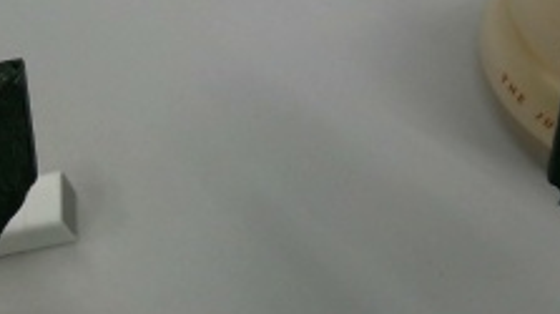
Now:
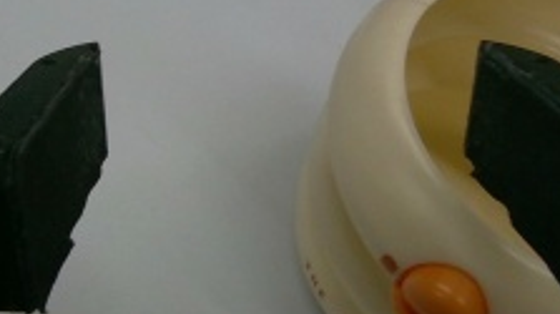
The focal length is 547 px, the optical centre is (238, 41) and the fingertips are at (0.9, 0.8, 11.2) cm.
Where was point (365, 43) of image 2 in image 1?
out of view
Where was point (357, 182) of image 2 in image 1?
out of view
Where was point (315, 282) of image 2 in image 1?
[513, 90]
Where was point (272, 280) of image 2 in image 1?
[459, 106]
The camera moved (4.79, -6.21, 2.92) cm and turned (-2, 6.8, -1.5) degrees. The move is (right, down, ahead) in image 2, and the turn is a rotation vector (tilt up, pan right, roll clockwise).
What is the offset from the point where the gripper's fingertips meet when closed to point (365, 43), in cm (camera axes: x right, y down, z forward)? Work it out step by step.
In image 1: out of view, so can't triangulate
Estimated depth ≈ 14.2 cm
Right of the camera = (x - centre x) * depth / focal length = (365 - 238) * 14.2 / 547 = 3.3 cm
Down from the camera = (y - centre y) * depth / focal length = (43 - 41) * 14.2 / 547 = 0.1 cm
From the fingertips = (right, down, depth) - fingertips = (3.3, 0.1, 14.2) - (0.9, 0.8, 11.2) = (2.4, -0.7, 3.0) cm
Between the fingers? no
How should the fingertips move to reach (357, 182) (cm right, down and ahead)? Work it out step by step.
In image 1: out of view, so can't triangulate
Estimated depth ≈ 12.5 cm
Right of the camera = (x - centre x) * depth / focal length = (357 - 238) * 12.5 / 547 = 2.7 cm
Down from the camera = (y - centre y) * depth / focal length = (182 - 41) * 12.5 / 547 = 3.2 cm
From the fingertips = (right, down, depth) - fingertips = (2.7, 3.2, 12.5) - (0.9, 0.8, 11.2) = (1.8, 2.4, 1.3) cm
Between the fingers? no
